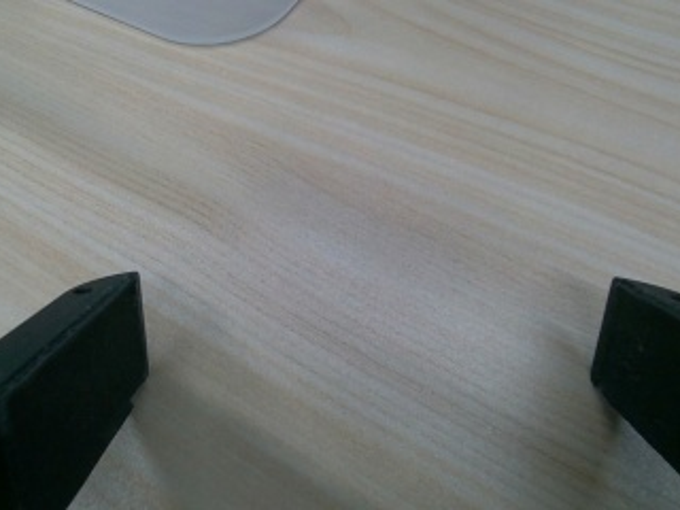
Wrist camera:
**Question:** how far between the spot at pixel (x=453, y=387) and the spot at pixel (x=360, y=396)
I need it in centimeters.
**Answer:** About 1.9 centimeters.

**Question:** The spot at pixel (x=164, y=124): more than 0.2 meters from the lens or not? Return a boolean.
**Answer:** False

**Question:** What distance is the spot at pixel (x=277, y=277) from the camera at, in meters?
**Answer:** About 0.105 meters.

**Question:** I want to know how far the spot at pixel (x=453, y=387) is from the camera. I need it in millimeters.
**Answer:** About 95 millimeters.

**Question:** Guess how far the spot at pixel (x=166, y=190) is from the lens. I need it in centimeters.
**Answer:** About 11.5 centimeters.

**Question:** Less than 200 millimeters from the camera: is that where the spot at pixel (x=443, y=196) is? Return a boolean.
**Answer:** True

